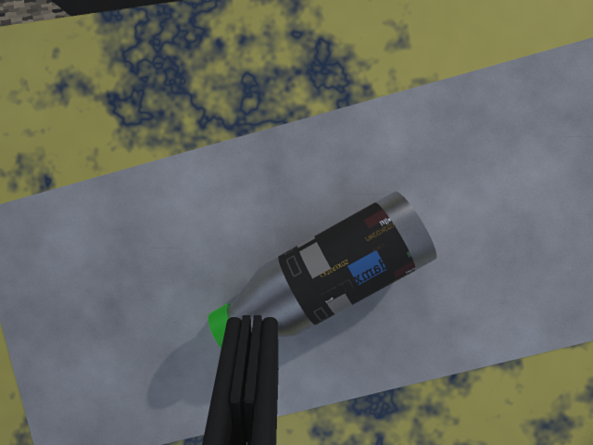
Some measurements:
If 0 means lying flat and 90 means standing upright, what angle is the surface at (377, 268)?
20°

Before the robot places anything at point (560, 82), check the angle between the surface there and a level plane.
0°

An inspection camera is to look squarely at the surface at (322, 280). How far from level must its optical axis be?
87°

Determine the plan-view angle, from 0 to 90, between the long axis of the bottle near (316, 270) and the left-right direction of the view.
29°

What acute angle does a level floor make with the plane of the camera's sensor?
3°

